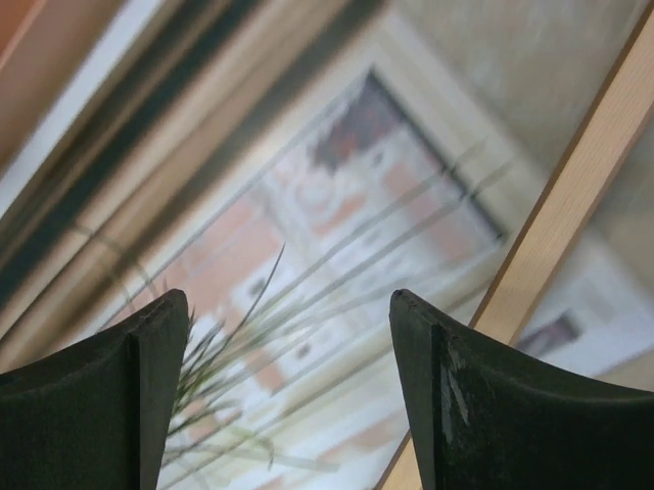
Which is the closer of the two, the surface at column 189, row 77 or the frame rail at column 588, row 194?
the frame rail at column 588, row 194
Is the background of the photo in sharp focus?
No, the background is noticeably blurred.
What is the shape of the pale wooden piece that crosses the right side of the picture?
It is a long, straight, narrow bar.
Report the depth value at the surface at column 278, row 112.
approximately 0.229 m
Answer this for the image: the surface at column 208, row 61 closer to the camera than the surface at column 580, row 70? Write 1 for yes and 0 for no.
0
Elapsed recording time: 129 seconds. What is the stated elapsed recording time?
129 seconds
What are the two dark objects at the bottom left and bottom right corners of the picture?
Black gripper fingers
